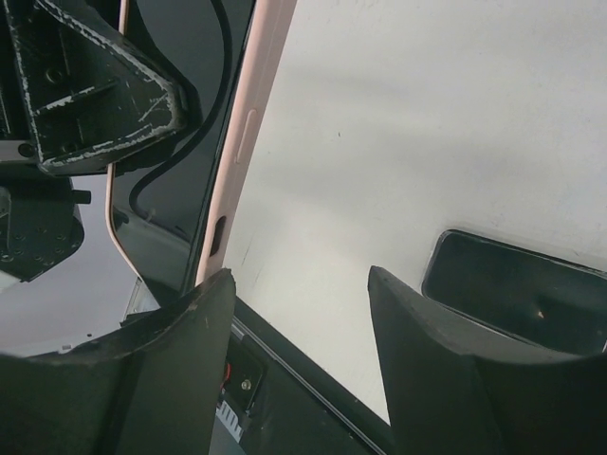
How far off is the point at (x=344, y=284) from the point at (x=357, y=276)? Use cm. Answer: ~2cm
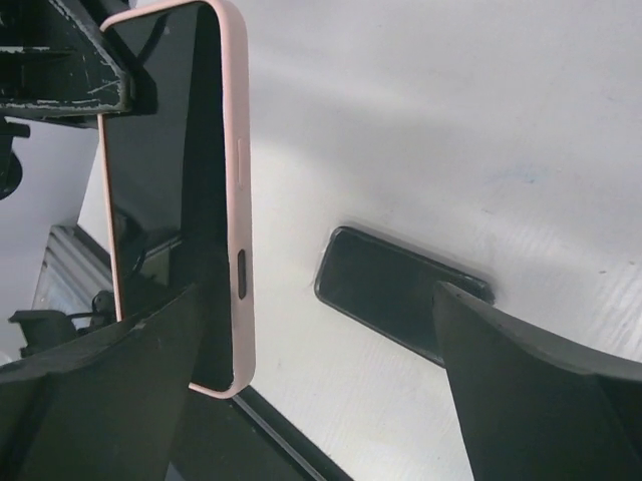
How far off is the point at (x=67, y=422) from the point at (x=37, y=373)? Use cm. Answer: ~1cm
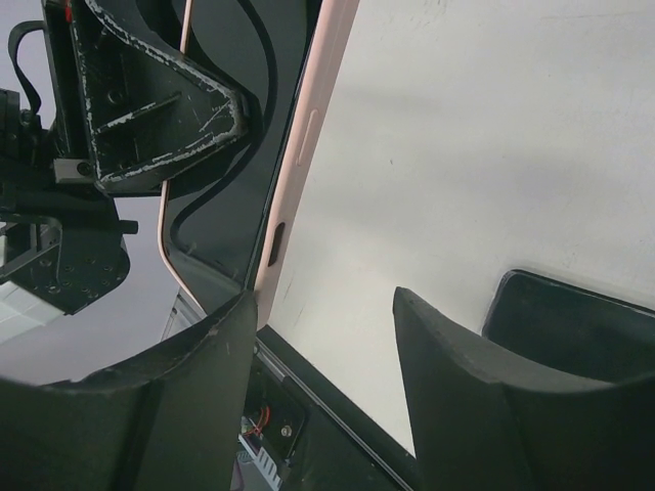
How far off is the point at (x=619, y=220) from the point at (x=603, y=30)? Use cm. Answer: ~18cm
